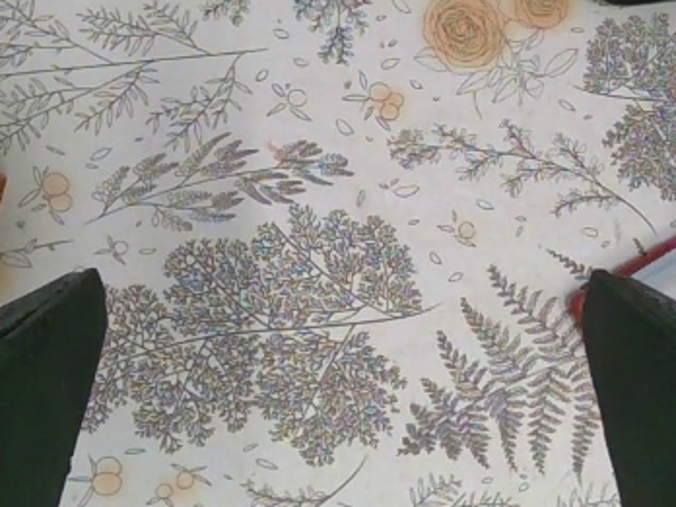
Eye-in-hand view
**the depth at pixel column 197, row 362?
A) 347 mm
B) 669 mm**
A) 347 mm

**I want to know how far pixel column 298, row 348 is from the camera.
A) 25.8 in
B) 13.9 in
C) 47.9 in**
B) 13.9 in

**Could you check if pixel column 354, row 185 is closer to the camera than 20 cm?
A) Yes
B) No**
B) No

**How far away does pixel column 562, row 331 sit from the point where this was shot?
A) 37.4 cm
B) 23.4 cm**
A) 37.4 cm

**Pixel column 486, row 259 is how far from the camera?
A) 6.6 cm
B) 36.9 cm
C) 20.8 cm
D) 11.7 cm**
B) 36.9 cm

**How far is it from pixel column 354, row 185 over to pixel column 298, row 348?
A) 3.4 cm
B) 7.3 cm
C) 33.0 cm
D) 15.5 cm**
B) 7.3 cm

